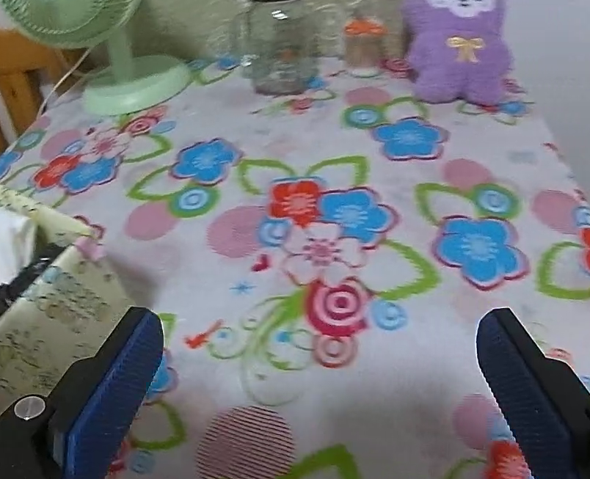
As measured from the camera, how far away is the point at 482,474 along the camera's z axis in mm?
222

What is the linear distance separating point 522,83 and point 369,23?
29.0 cm

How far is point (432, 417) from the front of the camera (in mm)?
254

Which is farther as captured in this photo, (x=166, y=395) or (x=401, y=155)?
(x=401, y=155)

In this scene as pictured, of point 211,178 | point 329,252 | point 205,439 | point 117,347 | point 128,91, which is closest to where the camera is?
point 117,347

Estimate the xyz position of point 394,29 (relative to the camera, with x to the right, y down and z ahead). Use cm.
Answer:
(14.7, -31.1, 61.1)

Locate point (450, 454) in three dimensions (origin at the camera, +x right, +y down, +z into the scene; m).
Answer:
(0.088, 0.129, 0.234)

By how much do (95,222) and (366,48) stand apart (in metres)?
0.405

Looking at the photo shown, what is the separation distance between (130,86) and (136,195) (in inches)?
9.32

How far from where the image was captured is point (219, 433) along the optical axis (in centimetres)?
25.8

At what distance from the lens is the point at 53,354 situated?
236 millimetres

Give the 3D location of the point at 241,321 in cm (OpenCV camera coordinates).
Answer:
(-3.8, 5.9, 31.8)

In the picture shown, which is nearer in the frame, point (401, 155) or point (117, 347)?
point (117, 347)

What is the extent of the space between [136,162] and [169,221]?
11.9cm

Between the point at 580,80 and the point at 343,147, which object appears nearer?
the point at 343,147

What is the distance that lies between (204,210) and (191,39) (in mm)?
401

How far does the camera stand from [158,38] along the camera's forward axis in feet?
2.202

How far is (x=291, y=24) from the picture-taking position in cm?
50.5

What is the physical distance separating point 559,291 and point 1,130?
3.462 feet

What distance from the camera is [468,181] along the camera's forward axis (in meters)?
0.411

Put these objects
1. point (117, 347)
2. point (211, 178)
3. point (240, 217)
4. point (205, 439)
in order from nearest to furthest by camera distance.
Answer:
point (117, 347) → point (205, 439) → point (240, 217) → point (211, 178)

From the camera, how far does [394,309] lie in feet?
1.034

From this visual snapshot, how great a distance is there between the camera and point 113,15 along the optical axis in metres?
0.458
